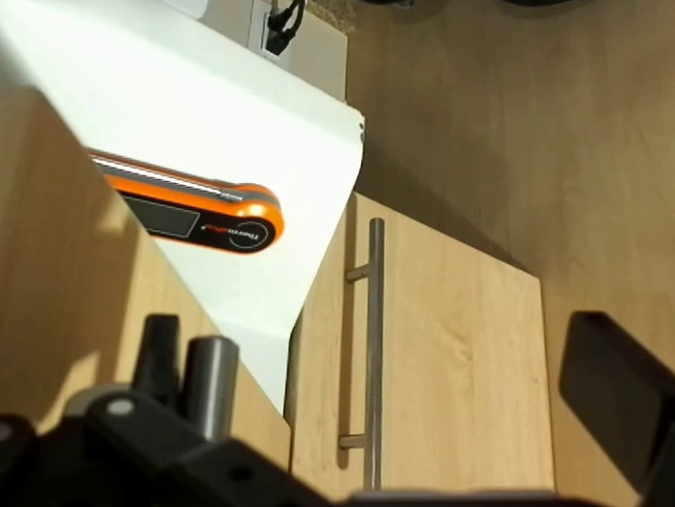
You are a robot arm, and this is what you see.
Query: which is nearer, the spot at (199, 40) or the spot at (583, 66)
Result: The spot at (199, 40).
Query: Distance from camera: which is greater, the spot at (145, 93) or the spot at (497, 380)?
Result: The spot at (497, 380).
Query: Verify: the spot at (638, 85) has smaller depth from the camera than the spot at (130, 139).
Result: No.
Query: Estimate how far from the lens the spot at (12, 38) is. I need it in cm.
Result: 29.1 cm.
